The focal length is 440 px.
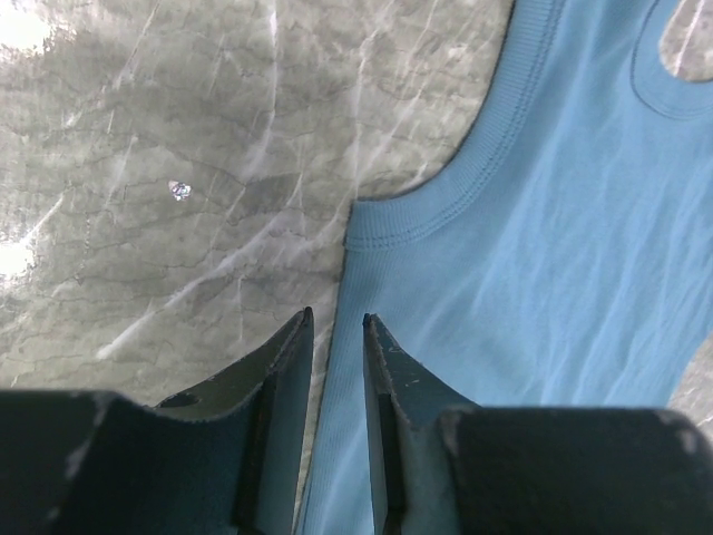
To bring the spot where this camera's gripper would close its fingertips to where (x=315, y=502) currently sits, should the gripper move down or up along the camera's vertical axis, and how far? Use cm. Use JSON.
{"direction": "down", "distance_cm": 10.6}

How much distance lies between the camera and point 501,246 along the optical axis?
8.79 inches

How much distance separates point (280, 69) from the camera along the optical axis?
0.146m

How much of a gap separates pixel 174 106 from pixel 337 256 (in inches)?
3.22

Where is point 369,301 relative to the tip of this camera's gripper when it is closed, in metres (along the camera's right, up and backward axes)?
(0.012, 0.004, -0.049)

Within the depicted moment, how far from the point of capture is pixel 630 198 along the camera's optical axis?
0.843 ft

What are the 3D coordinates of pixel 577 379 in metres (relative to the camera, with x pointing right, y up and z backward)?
(0.158, -0.078, -0.308)

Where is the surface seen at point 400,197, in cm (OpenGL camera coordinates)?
(1.9, 3.1, -18.6)

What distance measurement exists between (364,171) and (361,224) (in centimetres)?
2.2

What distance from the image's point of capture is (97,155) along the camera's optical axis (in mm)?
131

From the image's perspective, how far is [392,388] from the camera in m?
0.083

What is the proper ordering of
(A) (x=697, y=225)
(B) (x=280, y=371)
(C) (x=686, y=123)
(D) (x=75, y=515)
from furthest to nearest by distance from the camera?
(A) (x=697, y=225)
(C) (x=686, y=123)
(B) (x=280, y=371)
(D) (x=75, y=515)

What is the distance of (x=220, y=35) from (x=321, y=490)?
214 millimetres

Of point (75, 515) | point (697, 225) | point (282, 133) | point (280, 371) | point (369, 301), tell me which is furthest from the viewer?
point (697, 225)

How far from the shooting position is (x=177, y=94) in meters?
0.135

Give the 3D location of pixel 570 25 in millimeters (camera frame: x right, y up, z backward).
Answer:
(96, 109, -192)

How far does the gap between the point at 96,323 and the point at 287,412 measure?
86mm

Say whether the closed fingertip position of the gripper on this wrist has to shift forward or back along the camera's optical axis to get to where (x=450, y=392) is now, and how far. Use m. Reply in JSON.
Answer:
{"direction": "back", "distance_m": 0.068}

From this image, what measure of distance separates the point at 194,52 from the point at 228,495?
12.6 centimetres

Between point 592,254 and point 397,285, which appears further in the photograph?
point 592,254

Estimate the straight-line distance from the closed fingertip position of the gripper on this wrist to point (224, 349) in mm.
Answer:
55

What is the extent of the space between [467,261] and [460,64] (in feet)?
0.295

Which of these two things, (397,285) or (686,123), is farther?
(686,123)

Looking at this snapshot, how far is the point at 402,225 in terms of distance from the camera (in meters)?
0.191

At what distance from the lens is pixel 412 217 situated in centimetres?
19.2

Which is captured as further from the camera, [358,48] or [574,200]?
[574,200]

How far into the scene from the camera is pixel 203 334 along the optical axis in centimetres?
16.8
